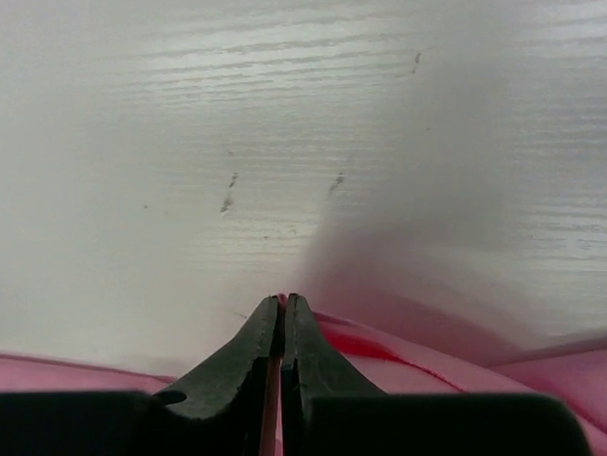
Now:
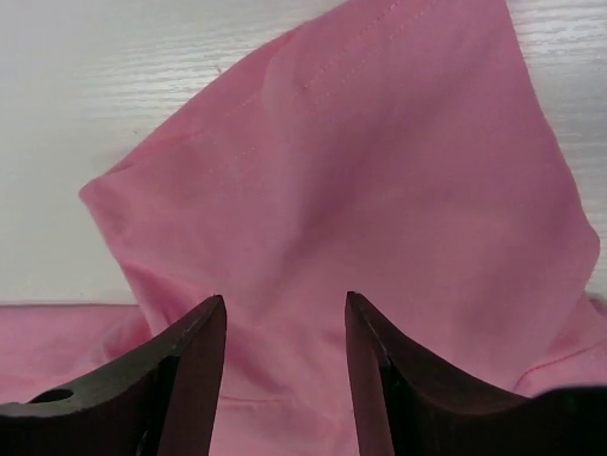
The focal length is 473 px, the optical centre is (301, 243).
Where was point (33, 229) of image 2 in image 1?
[50, 282]
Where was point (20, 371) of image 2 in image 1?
hidden
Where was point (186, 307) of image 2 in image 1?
hidden
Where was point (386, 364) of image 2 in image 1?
on the gripper
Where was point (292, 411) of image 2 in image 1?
out of view
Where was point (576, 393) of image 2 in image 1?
on the gripper
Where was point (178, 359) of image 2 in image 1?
on the gripper
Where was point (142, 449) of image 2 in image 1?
on the gripper
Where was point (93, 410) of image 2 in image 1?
on the gripper
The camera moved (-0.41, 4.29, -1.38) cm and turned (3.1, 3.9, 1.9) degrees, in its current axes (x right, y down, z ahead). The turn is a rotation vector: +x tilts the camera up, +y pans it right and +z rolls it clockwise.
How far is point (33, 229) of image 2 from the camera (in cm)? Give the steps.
Same point in image 1: (50, 282)
Lens distortion: small
Corrected for the turn = (50, 282) rotated by (-3.1, -3.9, -1.9) degrees = (7, 319)
Shift in y = 319 − 229 = 90 px
Pixels from centre = 319 − 243 = 76 px
Depth = (focal length × move down − pixels from centre × move ahead) / shift = (473 × 4.29 − 76 × (-1.38)) / 90 = (2029.17 − (-104.88)) / 90 = 2134.05 / 90 = 23.7 cm
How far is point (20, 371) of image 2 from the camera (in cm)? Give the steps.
Same point in image 1: hidden, so can't triangulate
Estimated depth ≈ 27.9 cm
